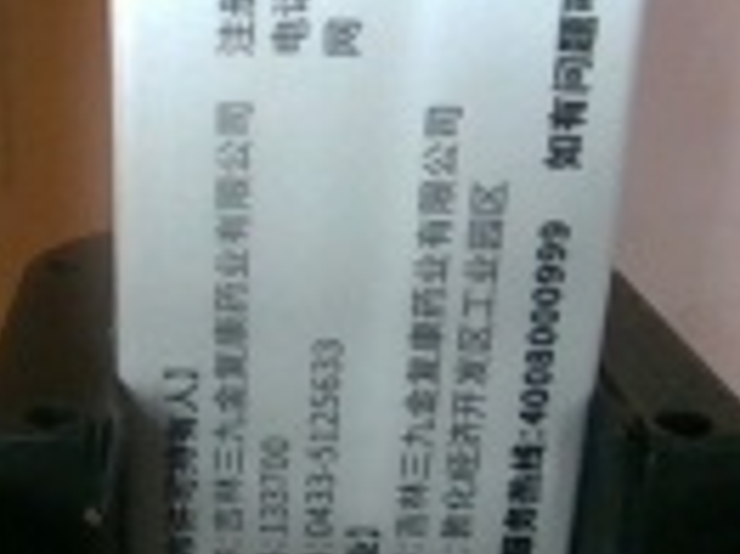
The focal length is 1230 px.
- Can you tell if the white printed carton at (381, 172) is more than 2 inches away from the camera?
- yes
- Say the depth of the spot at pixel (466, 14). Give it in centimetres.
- ~7.4 centimetres
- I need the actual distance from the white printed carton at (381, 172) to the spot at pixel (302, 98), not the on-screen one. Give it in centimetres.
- ~0.7 centimetres
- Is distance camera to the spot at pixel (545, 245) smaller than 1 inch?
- no
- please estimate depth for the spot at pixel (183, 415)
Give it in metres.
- ~0.081 metres
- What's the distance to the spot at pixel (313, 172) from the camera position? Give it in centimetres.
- ~7.6 centimetres
